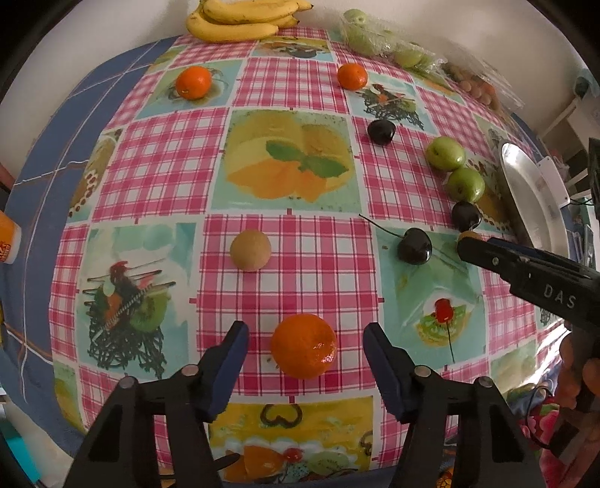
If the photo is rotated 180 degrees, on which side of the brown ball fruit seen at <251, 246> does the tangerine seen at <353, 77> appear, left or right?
left
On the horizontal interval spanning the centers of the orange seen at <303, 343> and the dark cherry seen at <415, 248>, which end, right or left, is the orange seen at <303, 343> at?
left
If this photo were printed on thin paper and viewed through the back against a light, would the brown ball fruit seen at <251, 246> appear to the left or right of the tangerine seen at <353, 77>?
right
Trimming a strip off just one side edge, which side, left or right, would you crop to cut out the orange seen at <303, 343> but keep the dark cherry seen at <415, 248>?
left
